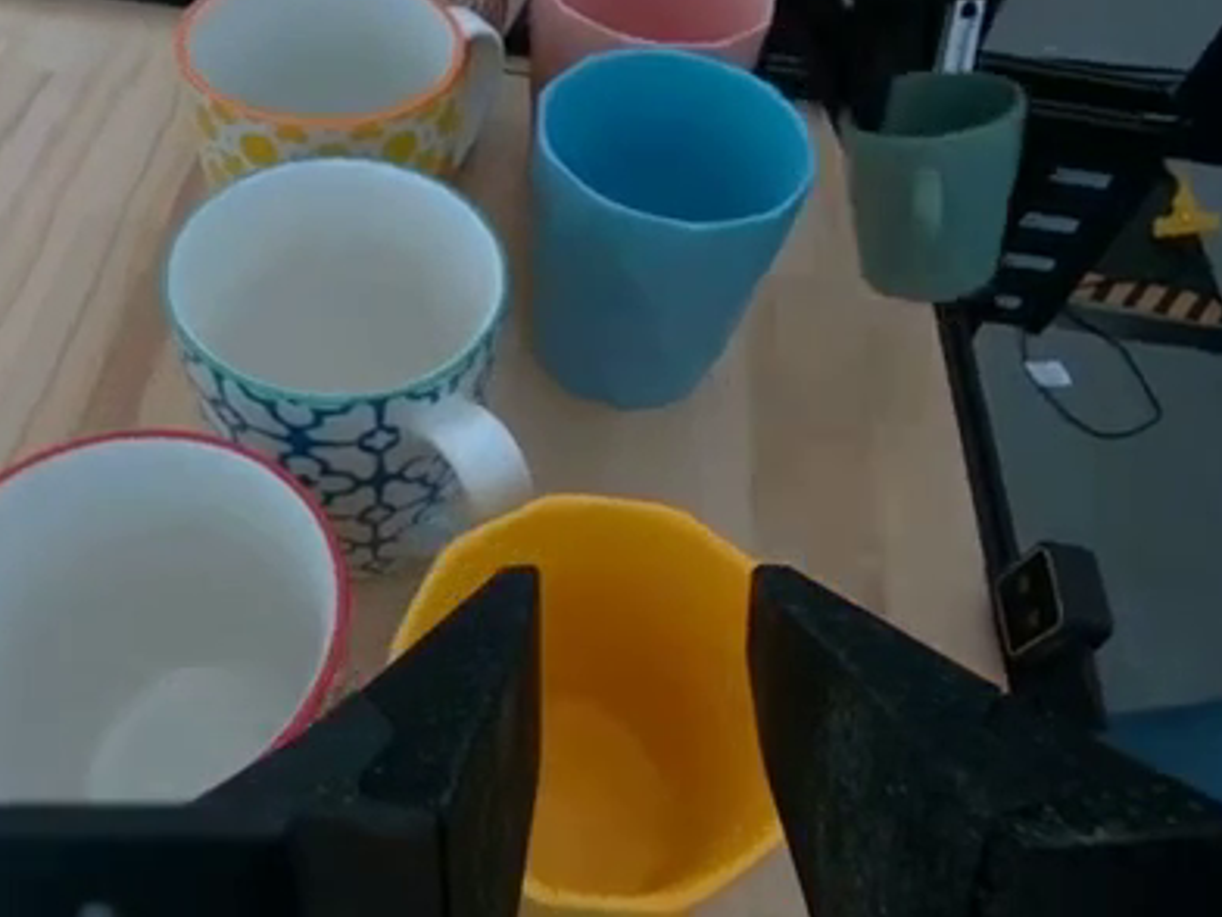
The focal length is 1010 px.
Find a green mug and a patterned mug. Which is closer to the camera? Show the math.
Green mug: pixel (921, 160), depth ≈ 49.8 cm
Patterned mug: pixel (331, 269), depth ≈ 26.4 cm
Depths: 26.4 < 49.8
Closer: patterned mug
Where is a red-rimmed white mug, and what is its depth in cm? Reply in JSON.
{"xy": [154, 513], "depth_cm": 22.5}
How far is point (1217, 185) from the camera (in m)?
2.188
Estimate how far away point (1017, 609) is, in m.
0.490
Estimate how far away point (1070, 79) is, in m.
0.784
